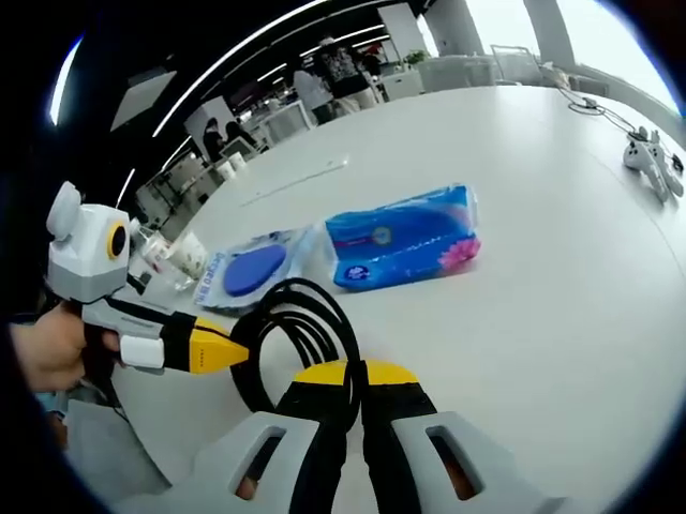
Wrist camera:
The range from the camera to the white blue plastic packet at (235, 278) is 26.9 centimetres.
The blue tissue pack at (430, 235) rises 3.8 centimetres from the work surface.
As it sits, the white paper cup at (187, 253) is 8.2 centimetres tall.
